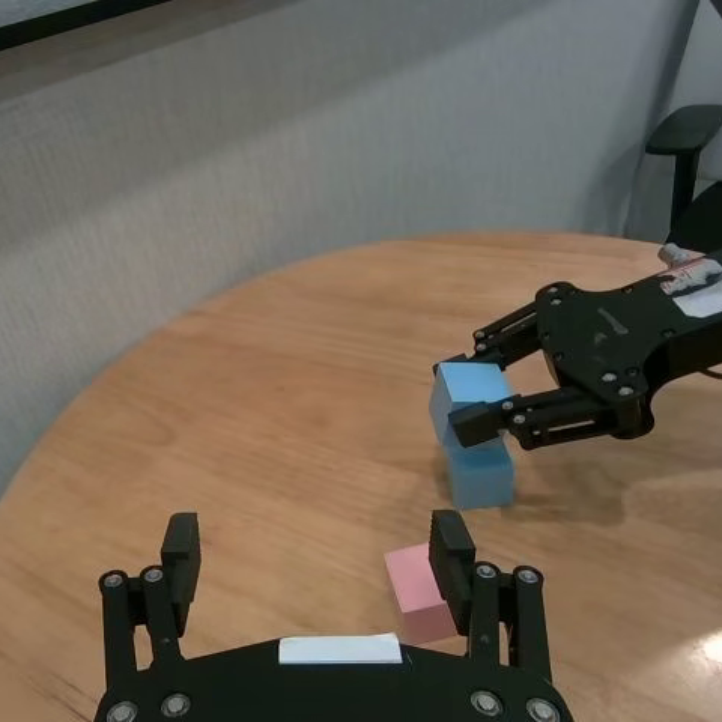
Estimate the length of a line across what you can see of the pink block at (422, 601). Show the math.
Actual span ≈ 3.9 cm
Edges: (409, 548), (431, 639)
Span in the image = √((431 − 409)² + (639 − 548)²) = 94 px
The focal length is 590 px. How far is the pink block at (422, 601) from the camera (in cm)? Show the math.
Depth = focal length × actual span / span in the image = 590 × 3.9 / 94 = 24.5 cm
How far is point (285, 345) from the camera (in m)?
0.462
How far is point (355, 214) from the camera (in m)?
0.651
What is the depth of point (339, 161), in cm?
60.4
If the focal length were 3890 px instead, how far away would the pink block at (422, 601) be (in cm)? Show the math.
Depth = focal length × actual span / span in the image = 3890 × 3.9 / 94 = 161.4 cm
